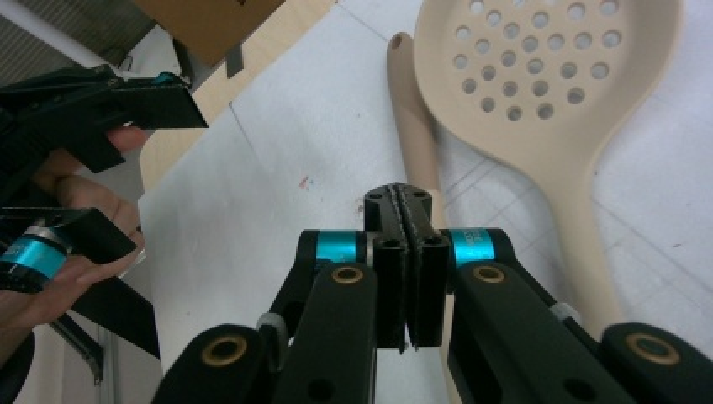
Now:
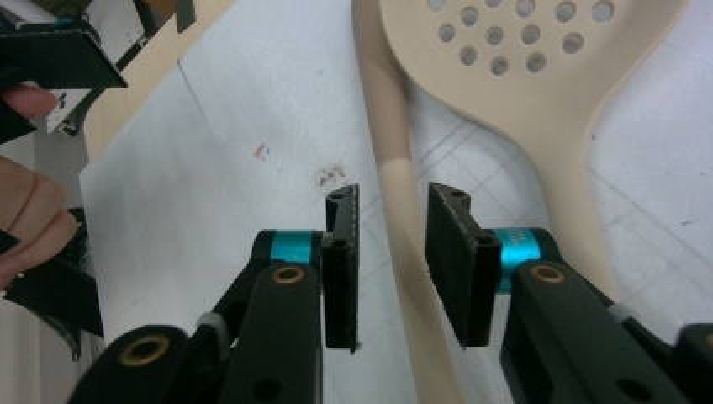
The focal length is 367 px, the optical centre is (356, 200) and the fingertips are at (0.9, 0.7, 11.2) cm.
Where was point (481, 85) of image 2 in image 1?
[499, 128]
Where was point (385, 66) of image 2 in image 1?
[417, 112]
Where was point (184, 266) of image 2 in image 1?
[234, 282]
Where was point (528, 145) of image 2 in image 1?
[539, 178]
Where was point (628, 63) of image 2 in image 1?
[622, 113]
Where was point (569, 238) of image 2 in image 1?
[573, 257]
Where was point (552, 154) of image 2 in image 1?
[560, 186]
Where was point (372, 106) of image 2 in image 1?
[406, 145]
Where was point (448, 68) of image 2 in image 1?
[470, 114]
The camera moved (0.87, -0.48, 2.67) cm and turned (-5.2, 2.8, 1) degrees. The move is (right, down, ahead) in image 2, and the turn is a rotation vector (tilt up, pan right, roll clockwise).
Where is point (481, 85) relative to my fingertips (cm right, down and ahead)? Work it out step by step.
In image 1: (499, 128)
Lens distortion: small
Without the rotation = (499, 128) rotated by (5.2, -2.8, -1) degrees = (480, 92)
Parallax in y = 92 − 85 = 7 px, too small to triangulate
Depth by eye ≈ 14.7 cm
Right of the camera = (x − centre x) × depth / focal length = (481 − 356) × 14.7 / 367 = 5.0 cm
Down from the camera = (y − centre y) × depth / focal length = (85 − 200) × 14.7 / 367 = -4.6 cm
Offset = (right, down, depth) − fingertips = (5.0, -4.6, 14.7) − (0.9, 0.7, 11.2) = (4.1, -5.3, 3.5) cm
Between the fingers? no
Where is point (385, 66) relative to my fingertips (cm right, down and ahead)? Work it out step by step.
In image 1: (417, 112)
Lens distortion: small
Without the rotation = (417, 112) rotated by (5.2, -2.8, -1) degrees = (398, 76)
Parallax in x = 398 − 385 = 13 px
Pixels from centre = 398 − 356 = 42 px
Depth = (focal length × move right − pixels from centre × move ahead) / parallax = (367 × 0.87 − 42 × 2.67) / 13 = (319.29 − 112.14) / 13 = 207.15 / 13 = 15.9 cm
Right of the camera = (x − centre x) × depth / focal length = (385 − 356) × 15.9 / 367 = 1.3 cm
Down from the camera = (y − centre y) × depth / focal length = (66 − 200) × 15.9 / 367 = -5.8 cm
Offset = (right, down, depth) − fingertips = (1.3, -5.8, 15.9) − (0.9, 0.7, 11.2) = (0.4, -6.5, 4.7) cm
Between the fingers? no
